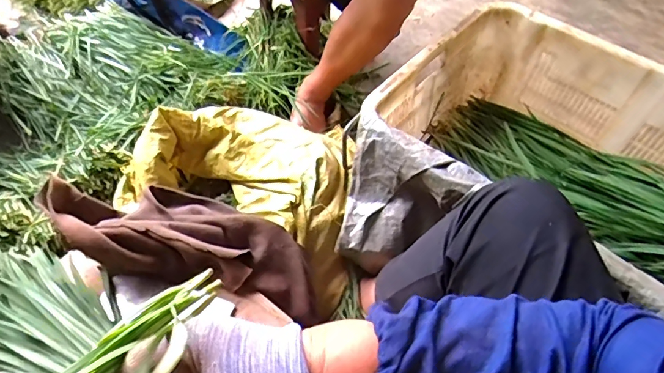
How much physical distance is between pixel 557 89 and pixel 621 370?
0.787 meters

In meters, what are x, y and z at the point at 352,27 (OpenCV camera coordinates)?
(0.042, -0.323, 0.913)

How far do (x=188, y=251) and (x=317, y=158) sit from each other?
302mm

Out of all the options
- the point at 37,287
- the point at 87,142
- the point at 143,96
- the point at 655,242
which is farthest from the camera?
the point at 143,96

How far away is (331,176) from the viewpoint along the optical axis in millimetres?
802

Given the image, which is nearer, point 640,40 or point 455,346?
point 455,346

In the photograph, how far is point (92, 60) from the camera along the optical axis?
1.136 m

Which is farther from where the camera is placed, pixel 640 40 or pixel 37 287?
pixel 640 40

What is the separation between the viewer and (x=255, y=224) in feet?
2.142

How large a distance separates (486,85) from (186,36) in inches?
32.72

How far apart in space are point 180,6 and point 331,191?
2.563 feet

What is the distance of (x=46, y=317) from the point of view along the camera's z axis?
556 millimetres

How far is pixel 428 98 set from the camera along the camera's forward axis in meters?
0.908

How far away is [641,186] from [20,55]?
141.9 centimetres

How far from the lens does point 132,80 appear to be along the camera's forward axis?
3.627ft

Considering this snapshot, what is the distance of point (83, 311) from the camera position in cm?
58.8

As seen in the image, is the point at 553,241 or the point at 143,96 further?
the point at 143,96

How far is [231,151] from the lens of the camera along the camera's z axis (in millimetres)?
802

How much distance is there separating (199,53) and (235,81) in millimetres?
175

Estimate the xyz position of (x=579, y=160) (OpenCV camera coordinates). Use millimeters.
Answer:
(512, -54, 930)

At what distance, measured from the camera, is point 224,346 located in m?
0.294

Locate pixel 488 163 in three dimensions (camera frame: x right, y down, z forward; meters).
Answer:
(0.307, -0.045, 0.886)

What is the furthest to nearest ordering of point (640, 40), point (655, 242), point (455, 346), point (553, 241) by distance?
point (640, 40) → point (655, 242) → point (553, 241) → point (455, 346)
